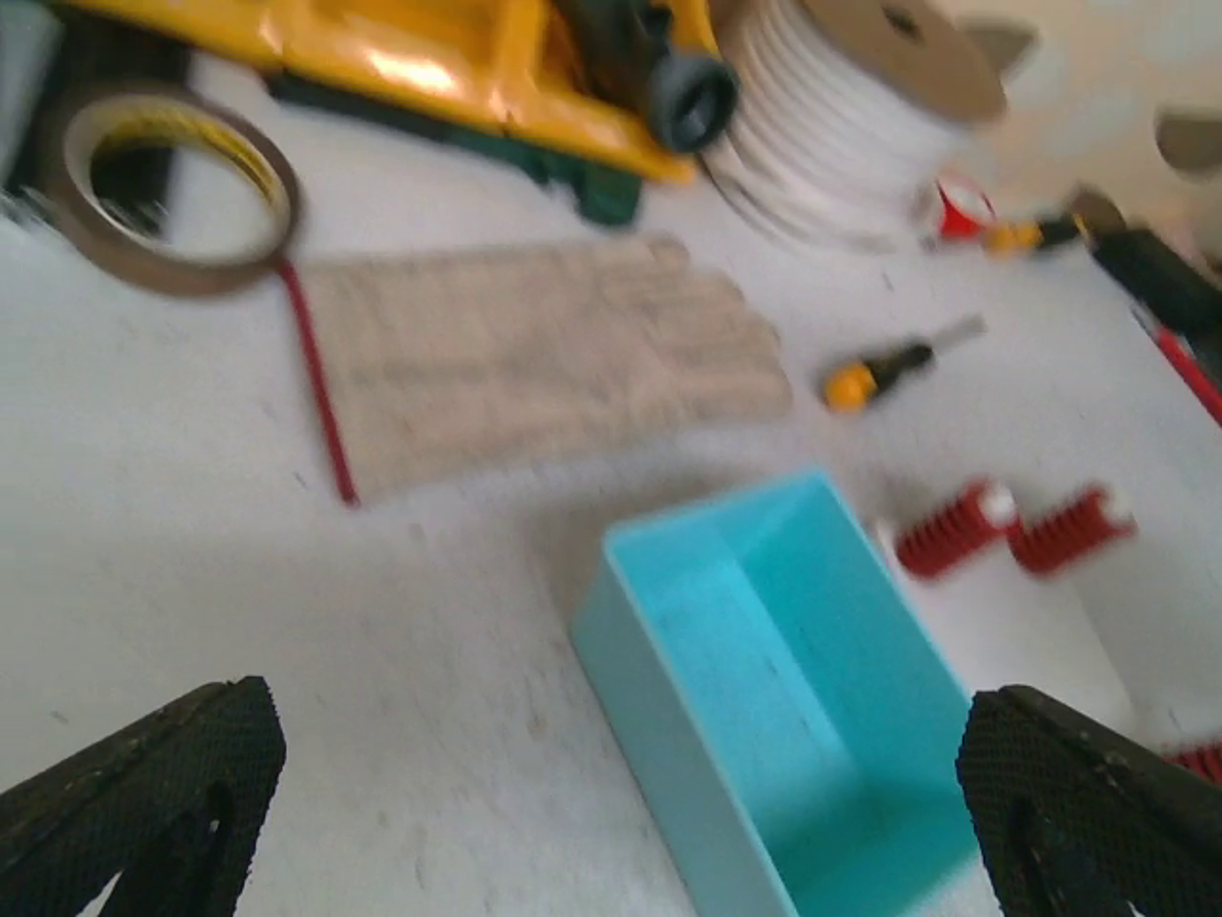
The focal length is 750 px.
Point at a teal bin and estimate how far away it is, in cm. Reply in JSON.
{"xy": [787, 711], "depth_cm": 31.6}
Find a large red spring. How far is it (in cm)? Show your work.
Pixel: (982, 514)
Opposite edges: (907, 568), (1011, 493)
Apparent size = √((1011 − 907)² + (568 − 493)²) = 128 px
Actual size ≈ 6.1 cm
Depth = focal length × actual size / apparent size = 750 × 6.1 / 128 = 35.7 cm
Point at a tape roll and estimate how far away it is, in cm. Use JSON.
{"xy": [121, 115], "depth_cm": 32.0}
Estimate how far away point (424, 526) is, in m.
0.309
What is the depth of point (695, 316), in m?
0.407
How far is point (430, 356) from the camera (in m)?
0.335
